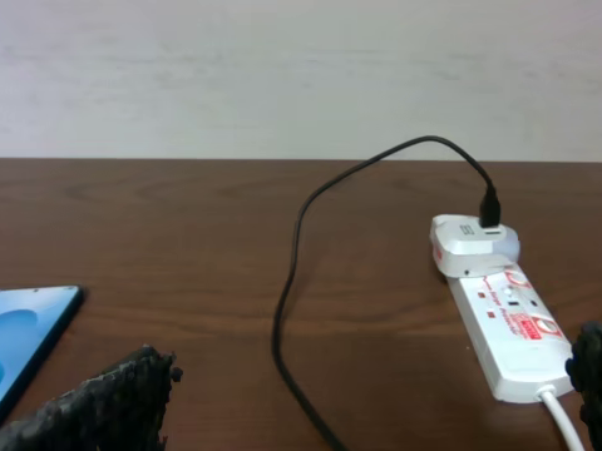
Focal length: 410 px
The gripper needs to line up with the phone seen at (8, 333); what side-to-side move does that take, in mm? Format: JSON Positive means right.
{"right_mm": -256}
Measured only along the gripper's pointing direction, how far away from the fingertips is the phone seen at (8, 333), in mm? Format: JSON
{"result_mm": 163}
